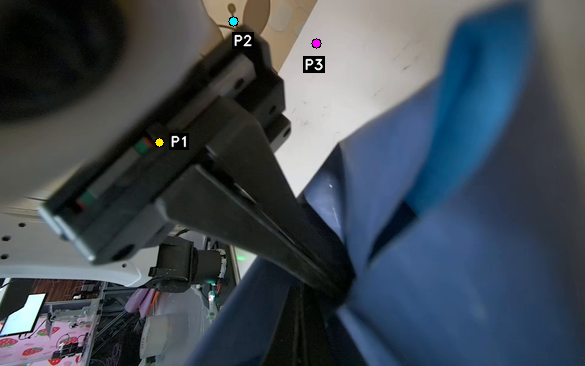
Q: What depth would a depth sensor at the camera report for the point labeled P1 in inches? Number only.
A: 2.9
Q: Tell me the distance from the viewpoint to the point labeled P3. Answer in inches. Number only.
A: 16.4
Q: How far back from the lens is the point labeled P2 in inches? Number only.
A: 19.3
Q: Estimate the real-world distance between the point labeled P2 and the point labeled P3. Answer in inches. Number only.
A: 8.9
